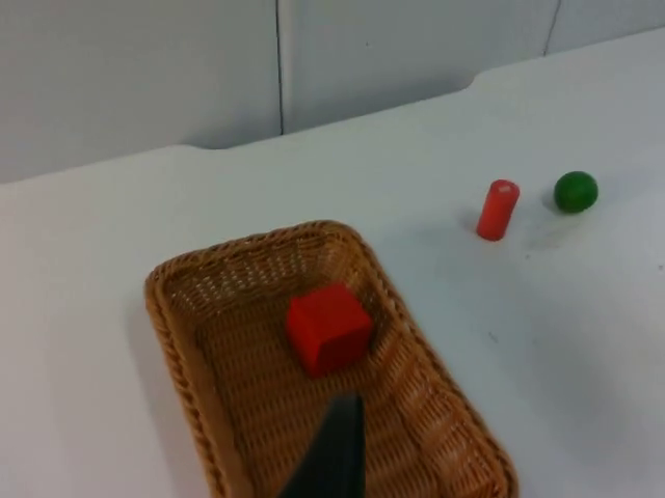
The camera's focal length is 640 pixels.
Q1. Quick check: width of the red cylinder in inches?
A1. 1.1 inches

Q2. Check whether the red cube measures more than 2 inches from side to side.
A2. yes

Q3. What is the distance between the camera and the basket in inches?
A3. 21.8 inches

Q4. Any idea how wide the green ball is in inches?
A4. 1.7 inches

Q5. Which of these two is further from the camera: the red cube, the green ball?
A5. the green ball

